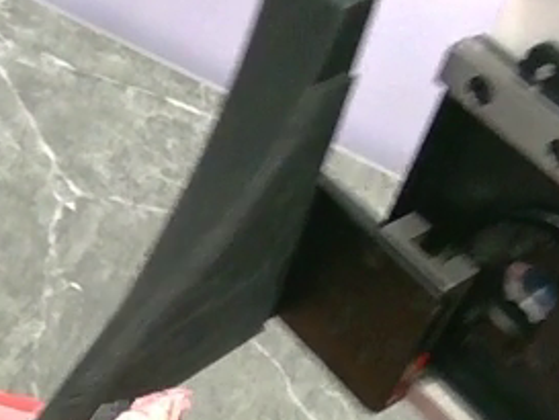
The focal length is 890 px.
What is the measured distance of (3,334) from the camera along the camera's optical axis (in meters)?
0.545

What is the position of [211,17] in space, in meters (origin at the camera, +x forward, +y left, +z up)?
(0.802, 0.062, 0.167)

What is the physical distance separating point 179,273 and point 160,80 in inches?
23.70

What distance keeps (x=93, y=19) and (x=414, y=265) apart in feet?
2.309

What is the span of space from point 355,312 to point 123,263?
426 millimetres

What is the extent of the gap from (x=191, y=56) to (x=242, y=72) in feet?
2.181

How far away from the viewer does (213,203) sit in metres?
0.185

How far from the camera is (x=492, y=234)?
193 millimetres

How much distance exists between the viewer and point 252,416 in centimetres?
56.5

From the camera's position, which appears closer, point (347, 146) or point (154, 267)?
point (154, 267)

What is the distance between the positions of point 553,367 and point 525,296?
0.019 metres

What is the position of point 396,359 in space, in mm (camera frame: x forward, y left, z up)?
(207, -27, -35)

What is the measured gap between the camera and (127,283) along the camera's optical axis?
23.93 inches

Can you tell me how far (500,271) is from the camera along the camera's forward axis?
194 millimetres

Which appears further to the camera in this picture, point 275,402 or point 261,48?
point 275,402

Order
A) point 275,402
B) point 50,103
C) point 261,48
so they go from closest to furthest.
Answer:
1. point 261,48
2. point 275,402
3. point 50,103

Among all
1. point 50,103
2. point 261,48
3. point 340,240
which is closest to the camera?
point 261,48

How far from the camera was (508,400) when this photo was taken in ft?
0.671

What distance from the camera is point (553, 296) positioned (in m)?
0.184

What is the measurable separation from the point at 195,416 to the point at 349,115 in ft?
1.171

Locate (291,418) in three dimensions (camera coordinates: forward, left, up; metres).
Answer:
(0.574, -0.007, -0.138)

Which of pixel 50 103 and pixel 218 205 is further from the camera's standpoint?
pixel 50 103

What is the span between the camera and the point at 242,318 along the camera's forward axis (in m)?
0.218
